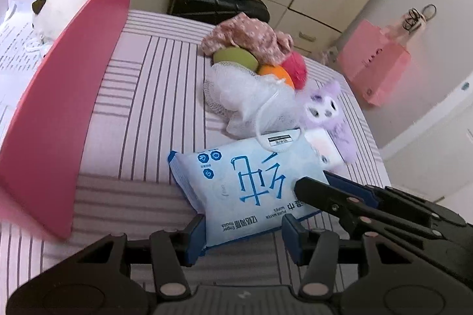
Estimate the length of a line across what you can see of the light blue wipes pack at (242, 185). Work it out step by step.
Real size ~ 10.6 cm
Edge pixels: (188, 199), (321, 165)
Size in the image = sqrt((321 - 188)**2 + (199 - 165)**2) = 137 px
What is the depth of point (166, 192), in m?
0.176
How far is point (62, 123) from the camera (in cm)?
10.2
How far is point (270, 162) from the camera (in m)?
0.177
